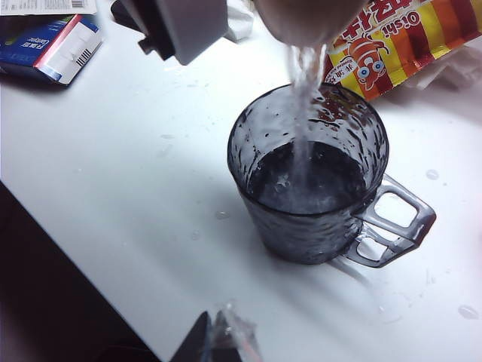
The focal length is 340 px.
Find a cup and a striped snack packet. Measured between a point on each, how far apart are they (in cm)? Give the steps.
Cup: at (312, 226), depth: about 16.3 cm
Striped snack packet: at (395, 37), depth: about 25.5 cm
Offset in the image plane: about 15.0 cm
Depth offset = 25.5 - 16.3 = 9.2 cm
Straight-line distance = sqrt(offset in the image plane^2 + depth offset^2) = sqrt(15.0^2 + 9.2^2) = 17.6 cm
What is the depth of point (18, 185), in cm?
30.8
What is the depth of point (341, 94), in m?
0.179
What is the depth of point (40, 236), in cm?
28.2
